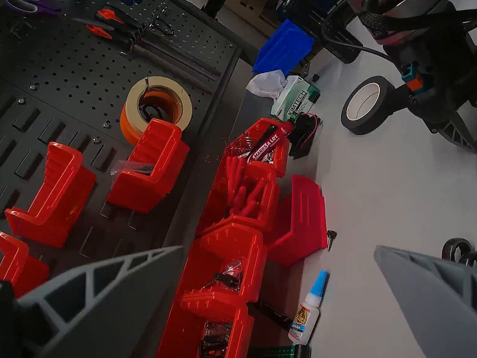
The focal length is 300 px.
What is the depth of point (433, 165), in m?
0.375
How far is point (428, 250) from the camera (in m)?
0.326
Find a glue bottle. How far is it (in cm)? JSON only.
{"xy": [306, 315], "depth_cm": 40.9}
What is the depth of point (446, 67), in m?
0.243
